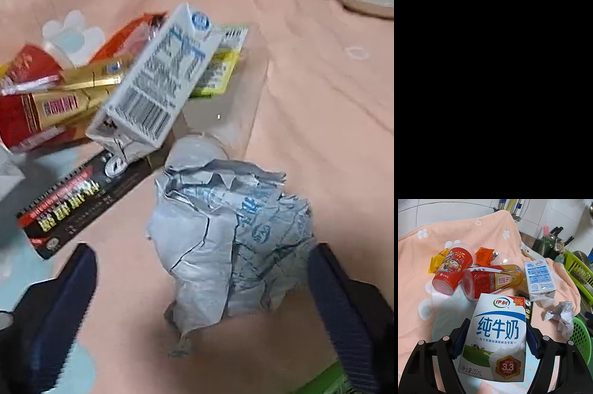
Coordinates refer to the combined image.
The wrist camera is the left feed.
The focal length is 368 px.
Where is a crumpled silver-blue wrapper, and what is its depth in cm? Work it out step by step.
Position in the image: (230, 226)
Edge pixels: (158, 256), (311, 218)
Span in pixels = sqrt((311 - 158)^2 + (256 - 218)^2) = 158 px
Actual span: about 7.6 cm
Depth = focal length * actual span / span in pixels = 368 * 7.6 / 158 = 17.7 cm
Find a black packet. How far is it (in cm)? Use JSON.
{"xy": [81, 202], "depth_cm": 25.8}
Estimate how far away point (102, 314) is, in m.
0.21
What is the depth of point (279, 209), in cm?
17.0
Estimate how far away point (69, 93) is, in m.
0.30
